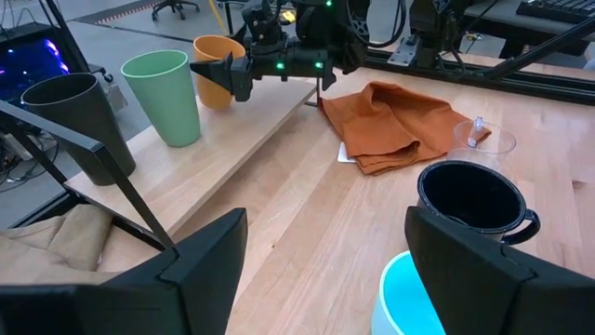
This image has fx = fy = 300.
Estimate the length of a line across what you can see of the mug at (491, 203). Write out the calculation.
Actual size ≈ 13.2 cm
Opposite edges: (421, 173), (540, 225)
Apparent size = √((540 - 421)² + (225 - 173)²) = 130 px
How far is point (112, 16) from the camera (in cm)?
415.3
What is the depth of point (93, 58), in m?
3.13
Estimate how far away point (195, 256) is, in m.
0.07
